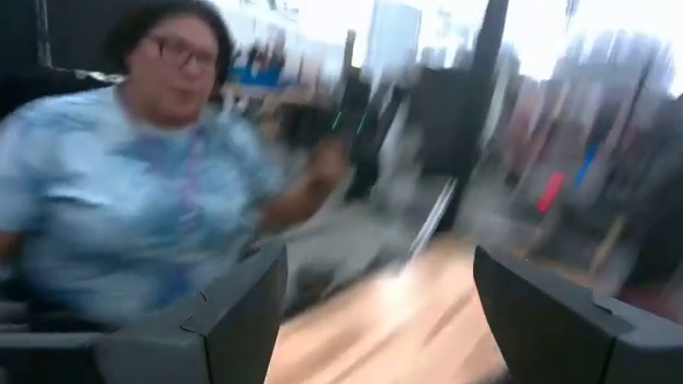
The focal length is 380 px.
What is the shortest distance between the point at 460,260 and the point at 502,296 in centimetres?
72.2

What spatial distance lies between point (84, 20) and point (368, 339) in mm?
916

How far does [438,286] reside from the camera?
63.6 centimetres

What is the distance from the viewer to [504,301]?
0.089m

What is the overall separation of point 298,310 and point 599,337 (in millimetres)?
456

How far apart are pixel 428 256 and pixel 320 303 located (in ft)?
1.029

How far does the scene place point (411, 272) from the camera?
0.670m

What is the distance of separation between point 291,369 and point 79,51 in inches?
34.35

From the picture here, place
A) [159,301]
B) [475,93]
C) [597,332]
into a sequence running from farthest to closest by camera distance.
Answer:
1. [475,93]
2. [159,301]
3. [597,332]

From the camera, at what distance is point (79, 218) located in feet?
1.656

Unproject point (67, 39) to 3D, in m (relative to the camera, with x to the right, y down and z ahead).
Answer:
(-0.615, -0.342, 0.841)

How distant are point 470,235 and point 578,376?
86.2cm

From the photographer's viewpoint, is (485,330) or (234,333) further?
(485,330)

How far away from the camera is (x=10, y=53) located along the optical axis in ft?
2.685

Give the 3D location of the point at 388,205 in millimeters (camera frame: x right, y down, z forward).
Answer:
(119, 35, 956)

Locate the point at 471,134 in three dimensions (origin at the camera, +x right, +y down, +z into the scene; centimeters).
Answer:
(26.6, -11.8, 76.4)

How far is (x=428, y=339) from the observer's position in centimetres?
48.3

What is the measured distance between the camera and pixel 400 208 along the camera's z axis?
3.061 ft

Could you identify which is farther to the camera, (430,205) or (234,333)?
(430,205)

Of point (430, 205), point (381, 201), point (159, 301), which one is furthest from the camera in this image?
point (381, 201)

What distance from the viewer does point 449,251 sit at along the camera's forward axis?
2.645 ft

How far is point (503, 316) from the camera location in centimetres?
8.9

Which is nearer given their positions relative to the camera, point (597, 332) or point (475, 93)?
point (597, 332)
